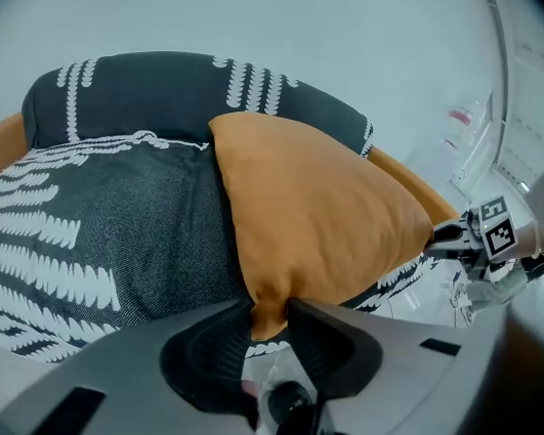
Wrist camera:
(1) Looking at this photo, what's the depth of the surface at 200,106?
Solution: 41.5 centimetres
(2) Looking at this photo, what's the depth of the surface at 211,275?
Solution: 16.4 centimetres
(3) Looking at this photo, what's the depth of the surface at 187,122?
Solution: 42.5 centimetres
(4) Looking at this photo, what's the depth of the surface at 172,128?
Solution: 41.5 centimetres
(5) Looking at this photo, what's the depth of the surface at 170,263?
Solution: 15.4 centimetres
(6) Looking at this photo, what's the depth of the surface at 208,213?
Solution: 22.7 centimetres
